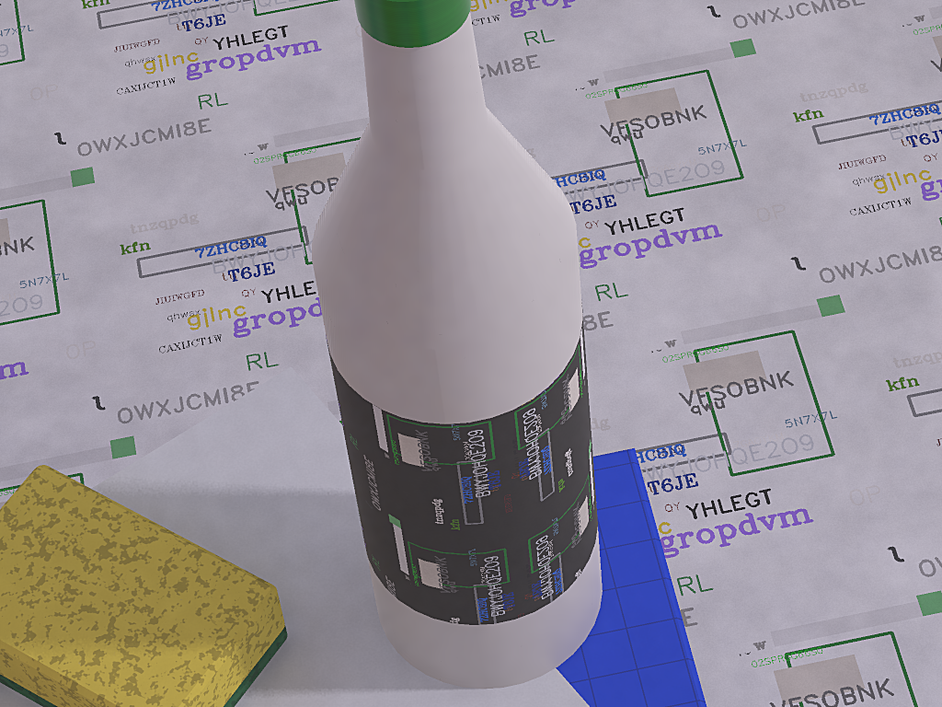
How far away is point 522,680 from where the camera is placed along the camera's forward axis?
3.200 feet

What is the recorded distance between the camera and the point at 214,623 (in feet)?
3.16

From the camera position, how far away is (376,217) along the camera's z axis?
0.81 meters

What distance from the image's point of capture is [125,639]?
96.2 cm

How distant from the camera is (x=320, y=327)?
74.62 inches

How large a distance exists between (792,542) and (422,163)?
1.01 meters

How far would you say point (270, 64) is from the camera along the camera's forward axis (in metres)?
2.03

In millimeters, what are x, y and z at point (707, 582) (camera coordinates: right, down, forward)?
(140, 135, 1761)

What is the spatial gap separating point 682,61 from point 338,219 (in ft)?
3.94

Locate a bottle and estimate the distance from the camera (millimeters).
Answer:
(459,365), 834 millimeters

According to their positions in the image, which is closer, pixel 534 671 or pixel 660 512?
pixel 534 671

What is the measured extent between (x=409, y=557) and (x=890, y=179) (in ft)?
3.50

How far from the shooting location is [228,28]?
6.748 feet

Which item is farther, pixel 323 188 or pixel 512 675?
pixel 323 188

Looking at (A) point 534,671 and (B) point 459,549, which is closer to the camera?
(B) point 459,549

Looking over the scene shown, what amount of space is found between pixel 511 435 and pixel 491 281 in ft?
0.21

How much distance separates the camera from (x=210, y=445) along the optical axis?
3.423 feet

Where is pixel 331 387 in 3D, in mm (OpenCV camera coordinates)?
(-87, 21, 1866)
